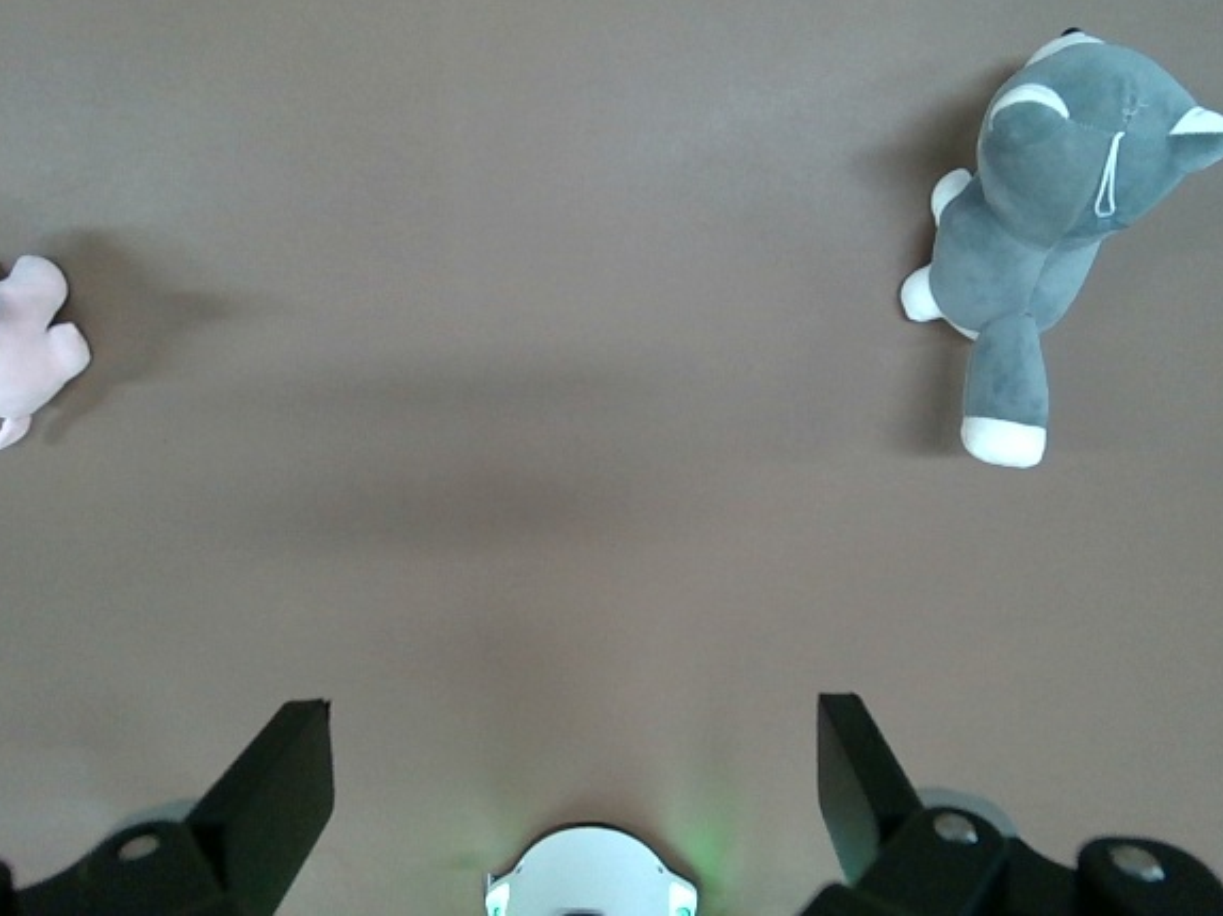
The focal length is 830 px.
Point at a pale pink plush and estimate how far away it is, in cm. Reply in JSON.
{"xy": [5, 341], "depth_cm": 57.7}
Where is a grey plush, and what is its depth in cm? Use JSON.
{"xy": [1051, 237], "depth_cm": 49.9}
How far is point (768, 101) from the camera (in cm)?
59.3
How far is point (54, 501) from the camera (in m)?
0.675
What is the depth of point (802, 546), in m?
0.665
